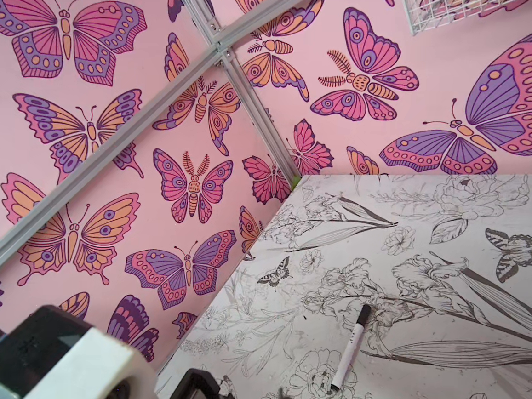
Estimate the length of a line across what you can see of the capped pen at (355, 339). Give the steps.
Real size ≈ 13.8 cm
Edges: (333, 391), (370, 305)
Size in the image = √((370 − 333)² + (391 − 305)²) = 94 px
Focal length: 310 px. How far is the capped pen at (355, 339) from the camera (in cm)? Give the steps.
Depth = focal length × real size ÷ size in the image = 310 × 13.8 ÷ 94 = 45.5 cm
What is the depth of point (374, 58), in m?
0.551
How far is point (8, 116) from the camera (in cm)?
54.6
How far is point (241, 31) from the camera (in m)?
0.668
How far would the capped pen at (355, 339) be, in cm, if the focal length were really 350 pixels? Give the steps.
Depth = focal length × real size ÷ size in the image = 350 × 13.8 ÷ 94 = 51.4 cm
